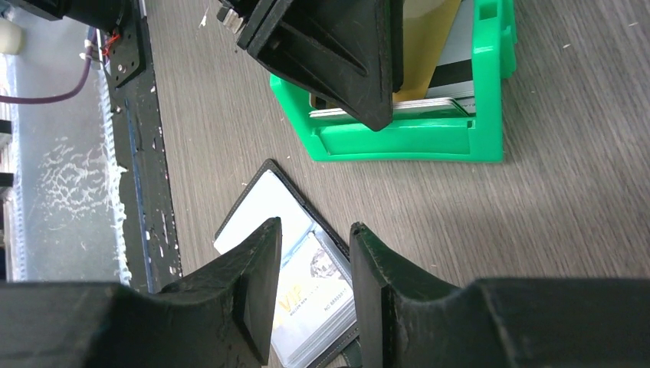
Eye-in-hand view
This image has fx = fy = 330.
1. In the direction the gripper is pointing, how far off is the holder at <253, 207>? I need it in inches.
about 3.6 inches
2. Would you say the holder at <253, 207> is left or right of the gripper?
left
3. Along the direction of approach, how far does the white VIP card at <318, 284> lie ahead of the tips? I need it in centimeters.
about 2.1 centimeters
